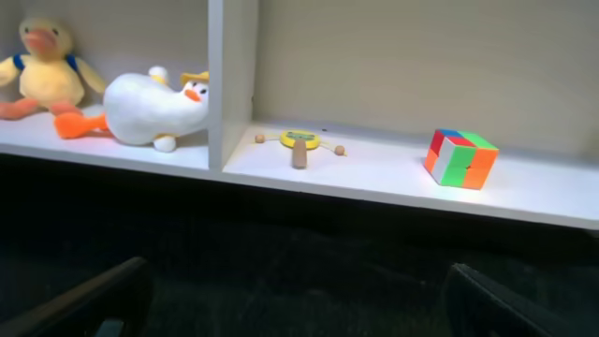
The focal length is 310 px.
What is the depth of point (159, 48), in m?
0.418
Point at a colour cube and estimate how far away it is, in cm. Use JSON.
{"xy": [460, 158], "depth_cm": 32.2}
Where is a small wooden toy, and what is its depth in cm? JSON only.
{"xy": [299, 144], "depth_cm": 36.3}
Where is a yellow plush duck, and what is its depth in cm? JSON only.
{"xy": [42, 69], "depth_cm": 37.4}
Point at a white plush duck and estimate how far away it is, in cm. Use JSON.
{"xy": [154, 108], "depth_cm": 31.4}
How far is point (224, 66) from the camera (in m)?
0.270
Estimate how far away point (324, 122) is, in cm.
48.1
